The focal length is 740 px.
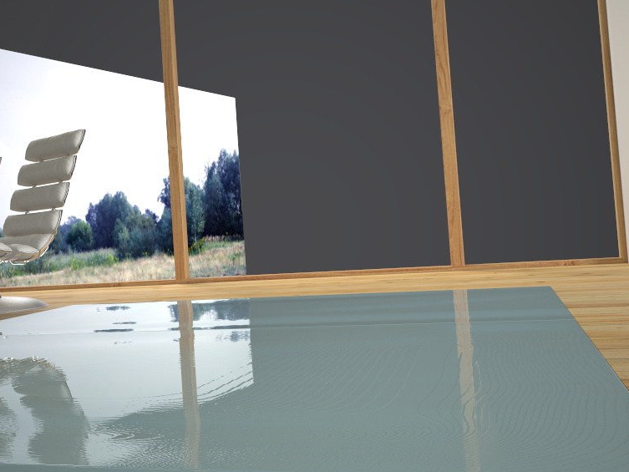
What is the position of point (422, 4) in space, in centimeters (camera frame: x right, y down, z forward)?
(69, -148, 471)

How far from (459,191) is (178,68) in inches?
83.2

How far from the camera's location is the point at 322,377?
1.65 metres

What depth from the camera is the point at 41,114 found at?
539 cm

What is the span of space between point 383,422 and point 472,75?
3.75 metres

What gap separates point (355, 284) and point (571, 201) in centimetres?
146

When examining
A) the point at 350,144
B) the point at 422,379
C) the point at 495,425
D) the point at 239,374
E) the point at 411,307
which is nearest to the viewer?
the point at 495,425

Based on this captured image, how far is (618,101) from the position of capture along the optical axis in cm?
432

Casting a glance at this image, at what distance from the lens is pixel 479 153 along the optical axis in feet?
15.3

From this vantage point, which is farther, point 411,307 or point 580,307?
point 411,307

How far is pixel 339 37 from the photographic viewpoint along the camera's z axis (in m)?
4.85

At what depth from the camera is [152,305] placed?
11.9 ft

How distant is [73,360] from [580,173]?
3.42 m

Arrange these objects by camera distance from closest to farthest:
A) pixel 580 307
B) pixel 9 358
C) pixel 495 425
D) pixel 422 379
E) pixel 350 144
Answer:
1. pixel 495 425
2. pixel 422 379
3. pixel 9 358
4. pixel 580 307
5. pixel 350 144

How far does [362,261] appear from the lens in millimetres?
4850

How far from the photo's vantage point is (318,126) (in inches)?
193

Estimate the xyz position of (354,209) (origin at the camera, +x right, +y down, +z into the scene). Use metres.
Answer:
(0.26, -0.18, 4.85)

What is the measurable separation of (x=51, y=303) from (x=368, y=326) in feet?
7.82

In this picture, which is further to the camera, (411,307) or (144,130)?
(144,130)

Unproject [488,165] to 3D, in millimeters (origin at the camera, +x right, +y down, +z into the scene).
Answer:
(1078, -438, 4650)

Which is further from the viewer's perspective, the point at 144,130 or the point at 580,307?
the point at 144,130

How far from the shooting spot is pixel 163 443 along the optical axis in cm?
120

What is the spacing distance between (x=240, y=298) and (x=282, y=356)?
1776mm
